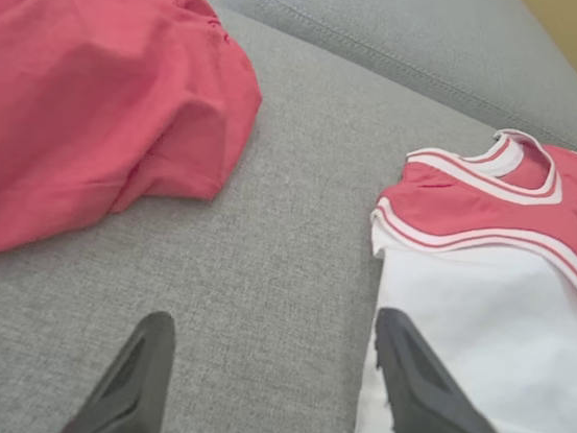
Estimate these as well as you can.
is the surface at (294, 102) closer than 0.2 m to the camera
no

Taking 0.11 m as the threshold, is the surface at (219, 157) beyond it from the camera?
yes

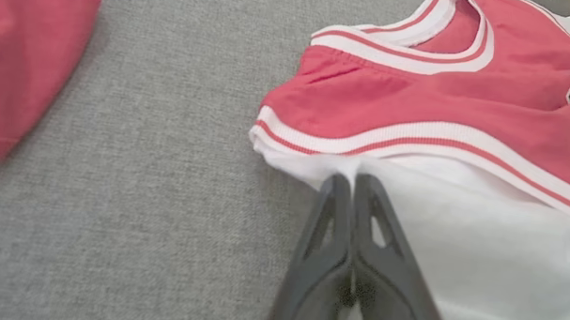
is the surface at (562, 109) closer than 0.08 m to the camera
no

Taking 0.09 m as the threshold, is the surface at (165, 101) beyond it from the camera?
yes

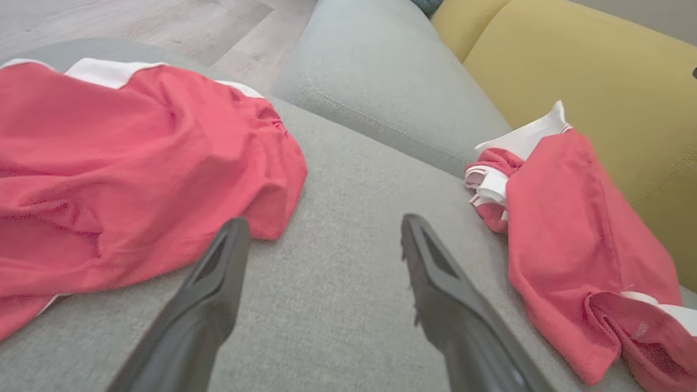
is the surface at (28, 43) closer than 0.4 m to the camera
no

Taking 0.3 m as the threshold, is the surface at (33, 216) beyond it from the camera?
no

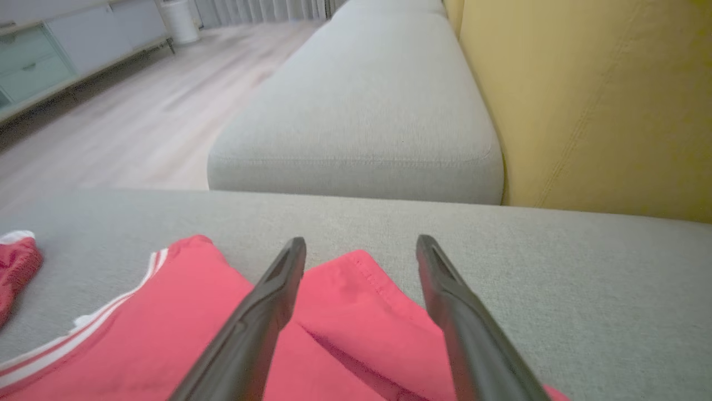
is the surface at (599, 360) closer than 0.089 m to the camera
no

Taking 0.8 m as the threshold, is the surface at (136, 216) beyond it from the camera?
no

